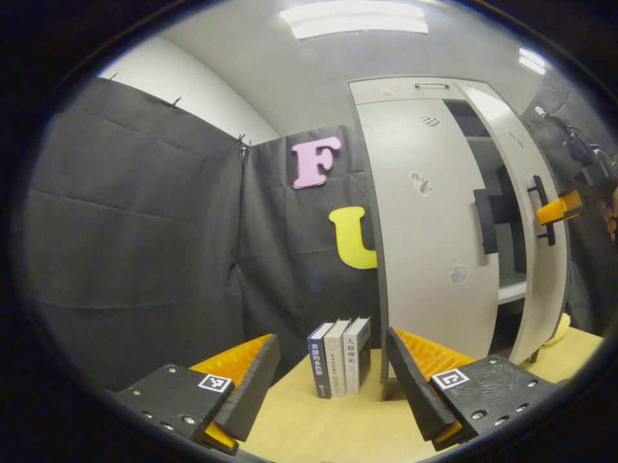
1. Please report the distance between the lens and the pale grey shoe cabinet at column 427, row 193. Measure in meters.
0.375 meters.
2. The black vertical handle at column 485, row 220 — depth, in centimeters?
28.5 centimeters.
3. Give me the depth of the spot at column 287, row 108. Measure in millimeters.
2019 millimeters.
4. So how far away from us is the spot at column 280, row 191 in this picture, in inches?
43.7 inches.
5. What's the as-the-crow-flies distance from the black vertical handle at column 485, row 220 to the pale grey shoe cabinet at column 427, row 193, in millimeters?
143 millimeters.
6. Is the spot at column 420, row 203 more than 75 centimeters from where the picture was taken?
No.
